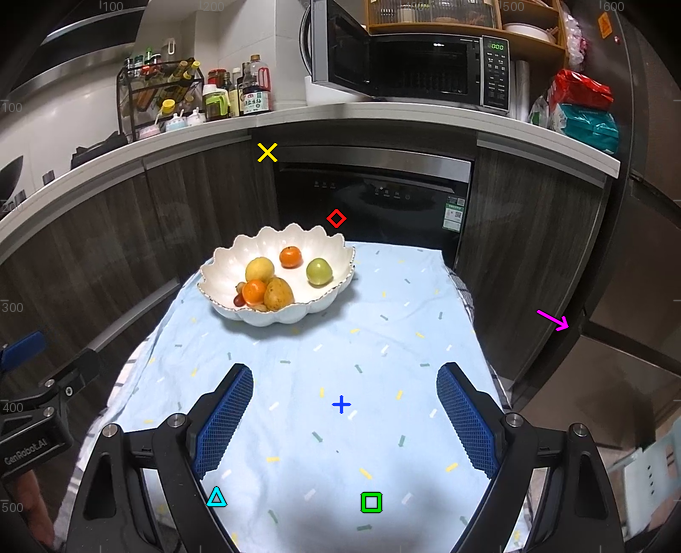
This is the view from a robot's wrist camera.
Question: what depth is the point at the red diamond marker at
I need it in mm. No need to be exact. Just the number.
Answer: 744

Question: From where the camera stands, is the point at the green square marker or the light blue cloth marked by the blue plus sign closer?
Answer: point at the green square marker

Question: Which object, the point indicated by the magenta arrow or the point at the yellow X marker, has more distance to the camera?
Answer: point at the yellow X marker

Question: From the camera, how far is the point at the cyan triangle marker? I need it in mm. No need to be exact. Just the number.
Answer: 190

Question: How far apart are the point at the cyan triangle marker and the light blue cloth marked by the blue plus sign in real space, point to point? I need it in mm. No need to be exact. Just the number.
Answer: 188

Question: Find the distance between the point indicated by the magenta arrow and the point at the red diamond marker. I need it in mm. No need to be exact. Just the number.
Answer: 711

